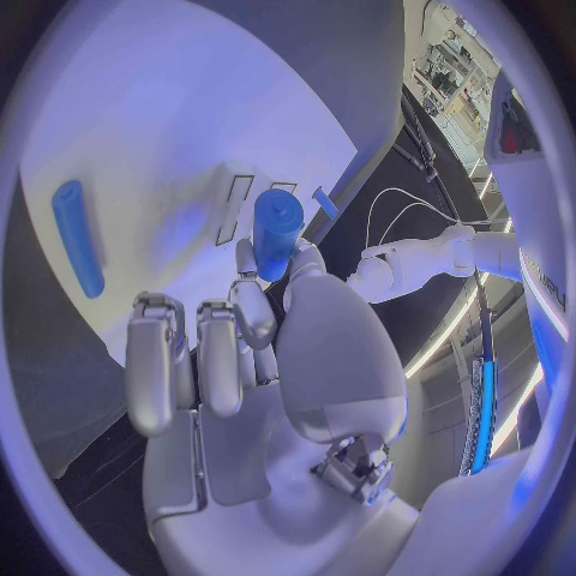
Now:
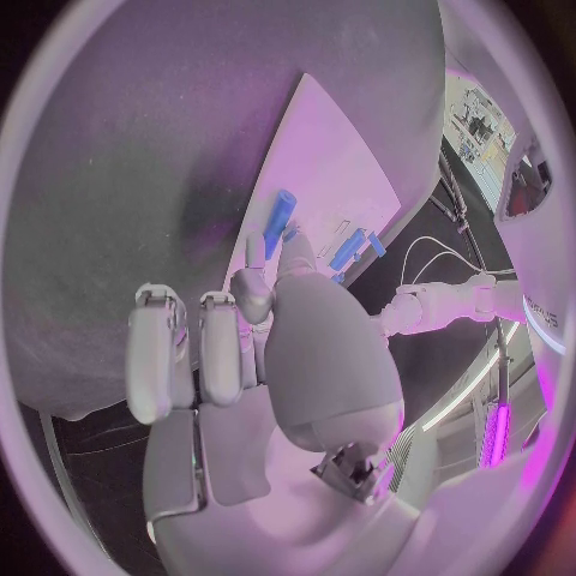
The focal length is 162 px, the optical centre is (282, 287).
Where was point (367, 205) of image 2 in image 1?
[296, 148]
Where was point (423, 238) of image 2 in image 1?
[388, 189]
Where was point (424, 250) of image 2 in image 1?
[390, 202]
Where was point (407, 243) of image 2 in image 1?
[370, 196]
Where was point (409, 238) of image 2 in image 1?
[373, 191]
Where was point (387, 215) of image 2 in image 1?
[338, 163]
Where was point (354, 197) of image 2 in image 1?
[256, 134]
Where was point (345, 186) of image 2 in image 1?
[217, 116]
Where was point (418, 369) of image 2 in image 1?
[393, 324]
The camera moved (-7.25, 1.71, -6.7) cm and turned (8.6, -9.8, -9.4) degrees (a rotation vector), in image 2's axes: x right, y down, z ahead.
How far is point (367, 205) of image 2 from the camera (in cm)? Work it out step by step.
Match in image 1: (296, 148)
Lens distortion: too large to triangulate
Estimated depth ≈ 20.2 cm
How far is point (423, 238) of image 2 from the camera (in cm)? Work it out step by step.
Match in image 1: (388, 189)
Lens distortion: too large to triangulate
Estimated depth ≈ 55.6 cm
